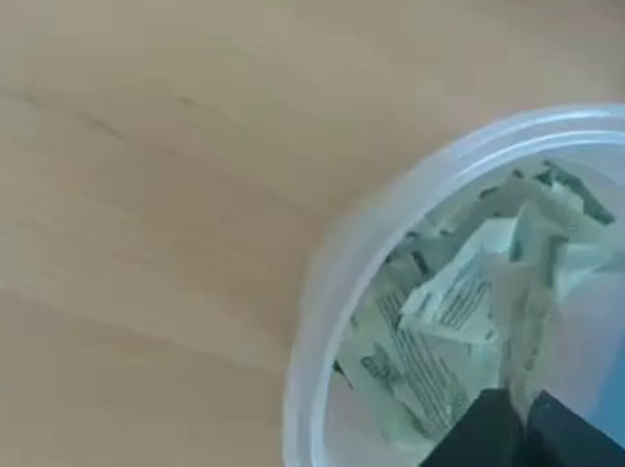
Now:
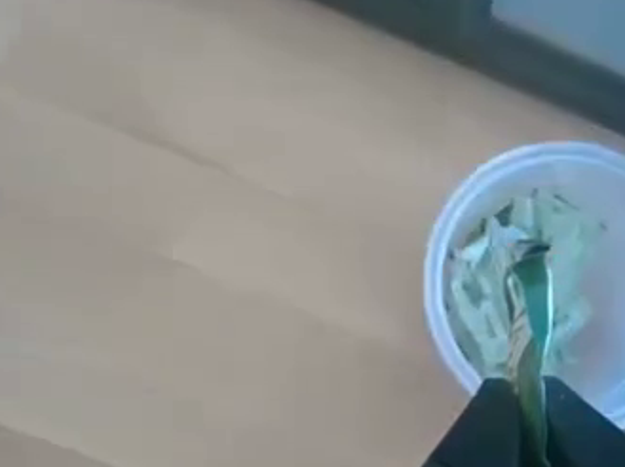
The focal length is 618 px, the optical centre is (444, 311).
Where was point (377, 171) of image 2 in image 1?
[187, 31]
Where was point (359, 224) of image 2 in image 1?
[159, 144]
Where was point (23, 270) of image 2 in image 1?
out of view
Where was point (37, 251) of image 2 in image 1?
out of view
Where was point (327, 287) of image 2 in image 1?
[103, 267]
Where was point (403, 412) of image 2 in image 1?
[258, 463]
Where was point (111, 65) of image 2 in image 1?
out of view
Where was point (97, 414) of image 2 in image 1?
out of view
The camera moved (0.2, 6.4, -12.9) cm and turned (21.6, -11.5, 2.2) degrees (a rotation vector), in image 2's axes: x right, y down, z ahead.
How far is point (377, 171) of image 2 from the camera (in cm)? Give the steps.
Match in image 1: (187, 31)
Lens distortion: small
Corrected for the turn = (187, 31) rotated by (-21.6, 11.5, -2.2) degrees = (334, 296)
Disparity in y = 296 - 171 = 125 px
Pixels from centre = 296 - 311 = -15 px
Depth = (focal length * move down - pixels from centre * move ahead) / disparity = (618 * 6.4 - (-15) * (-12.9)) / 125 = (3955.2 - 193.5) / 125 = 3761.7 / 125 = 30.1 cm
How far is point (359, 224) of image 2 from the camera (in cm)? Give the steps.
Match in image 1: (159, 144)
Lens distortion: small
Corrected for the turn = (159, 144) rotated by (-21.6, 11.5, -2.2) degrees = (303, 393)
Disparity in y = 393 - 224 = 169 px
Pixels from centre = 393 - 311 = 82 px
Depth = (focal length * move down - pixels from centre * move ahead) / disparity = (618 * 6.4 - 82 * (-12.9)) / 169 = (3955.2 - (-1057.8)) / 169 = 5013 / 169 = 29.7 cm
